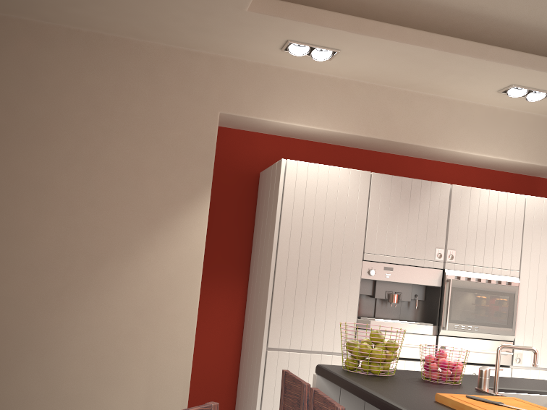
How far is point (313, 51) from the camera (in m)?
4.253
